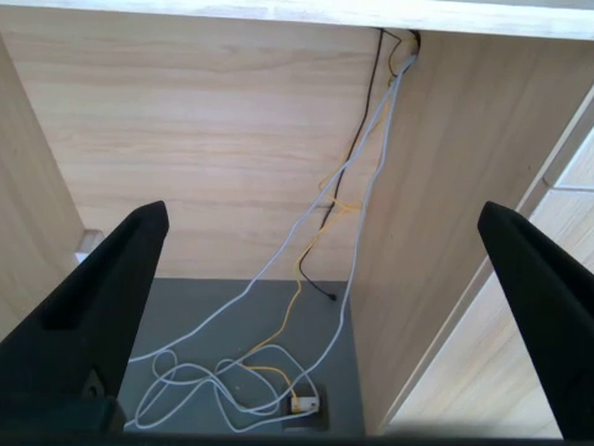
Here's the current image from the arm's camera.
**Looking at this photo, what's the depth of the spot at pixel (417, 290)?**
About 0.696 m.

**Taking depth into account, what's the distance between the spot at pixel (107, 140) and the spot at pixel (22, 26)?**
About 0.253 m.

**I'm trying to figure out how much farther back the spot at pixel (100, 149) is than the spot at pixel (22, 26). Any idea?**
About 0.185 m.

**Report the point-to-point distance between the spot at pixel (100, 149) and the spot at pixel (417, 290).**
About 0.752 m.

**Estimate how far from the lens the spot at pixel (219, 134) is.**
About 0.930 m.

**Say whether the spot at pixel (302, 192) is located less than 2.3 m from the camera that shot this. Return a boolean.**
True

